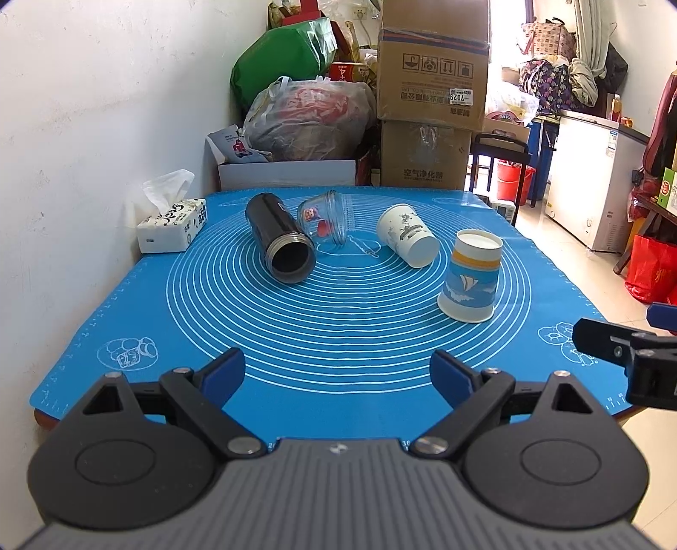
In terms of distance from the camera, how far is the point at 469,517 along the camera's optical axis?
3.7 cm

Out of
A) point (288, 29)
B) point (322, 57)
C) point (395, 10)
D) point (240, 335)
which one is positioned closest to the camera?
point (240, 335)

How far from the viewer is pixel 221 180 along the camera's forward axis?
80.1 cm

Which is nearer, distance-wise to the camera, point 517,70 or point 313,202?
point 313,202

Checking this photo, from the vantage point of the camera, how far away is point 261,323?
1.095 feet

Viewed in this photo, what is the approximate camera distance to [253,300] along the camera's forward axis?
36.9 centimetres

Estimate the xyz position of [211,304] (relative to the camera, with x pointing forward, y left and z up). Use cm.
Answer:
(36.1, 15.3, -3.5)

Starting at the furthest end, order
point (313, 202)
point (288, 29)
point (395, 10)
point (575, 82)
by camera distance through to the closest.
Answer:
point (575, 82) > point (288, 29) > point (395, 10) > point (313, 202)

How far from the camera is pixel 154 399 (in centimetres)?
8.1

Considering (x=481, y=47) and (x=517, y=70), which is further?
(x=517, y=70)

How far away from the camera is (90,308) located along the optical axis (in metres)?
0.351

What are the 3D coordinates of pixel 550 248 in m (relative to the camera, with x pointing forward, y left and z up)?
(1.588, -1.264, 0.159)

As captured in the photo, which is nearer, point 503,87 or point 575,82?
point 503,87

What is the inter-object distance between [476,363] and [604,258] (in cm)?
200.6

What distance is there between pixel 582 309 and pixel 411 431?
1.012 ft

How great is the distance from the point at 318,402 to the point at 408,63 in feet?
2.343

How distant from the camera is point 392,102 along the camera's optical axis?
66.1 cm

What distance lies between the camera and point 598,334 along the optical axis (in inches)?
4.68

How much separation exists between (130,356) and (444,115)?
76.8cm

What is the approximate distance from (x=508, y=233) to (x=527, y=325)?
29.1 centimetres

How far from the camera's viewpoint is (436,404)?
240 millimetres

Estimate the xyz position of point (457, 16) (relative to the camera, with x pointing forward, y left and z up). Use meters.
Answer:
(0.518, -0.278, 0.606)

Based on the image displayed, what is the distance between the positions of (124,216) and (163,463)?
1.696ft
